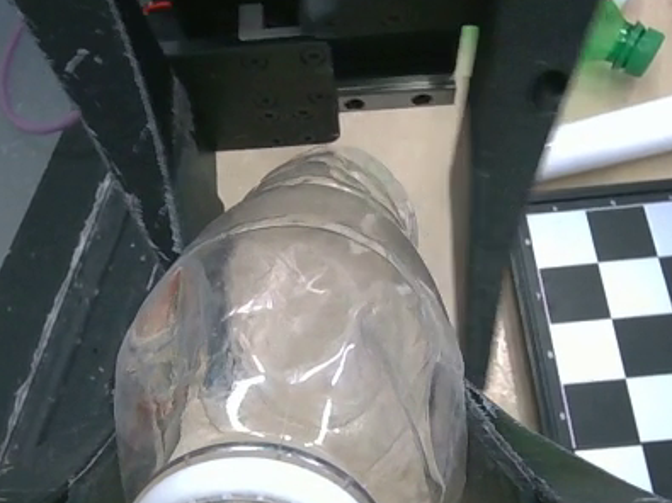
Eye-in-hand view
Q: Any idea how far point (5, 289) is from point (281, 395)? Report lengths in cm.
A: Somewhere around 39.8cm.
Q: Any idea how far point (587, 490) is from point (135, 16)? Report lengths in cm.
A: Somewhere around 11.9cm.
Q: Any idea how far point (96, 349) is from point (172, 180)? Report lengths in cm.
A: Somewhere around 29.0cm.
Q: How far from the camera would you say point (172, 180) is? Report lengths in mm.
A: Close to 154mm.
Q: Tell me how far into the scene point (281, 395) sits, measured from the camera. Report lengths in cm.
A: 8.6cm from the camera.
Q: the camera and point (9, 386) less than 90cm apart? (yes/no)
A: yes
